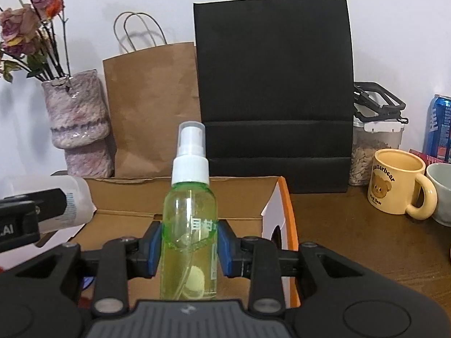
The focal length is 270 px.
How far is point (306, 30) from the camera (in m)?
0.35
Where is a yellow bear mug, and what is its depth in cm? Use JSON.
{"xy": [398, 178], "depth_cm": 31.1}
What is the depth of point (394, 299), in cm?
4.7
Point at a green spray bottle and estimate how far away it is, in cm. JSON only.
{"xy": [189, 211], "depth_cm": 13.2}
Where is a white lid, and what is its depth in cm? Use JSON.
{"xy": [189, 165], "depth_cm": 14.8}
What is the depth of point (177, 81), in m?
0.48
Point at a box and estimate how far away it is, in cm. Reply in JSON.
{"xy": [256, 206], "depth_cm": 37.8}
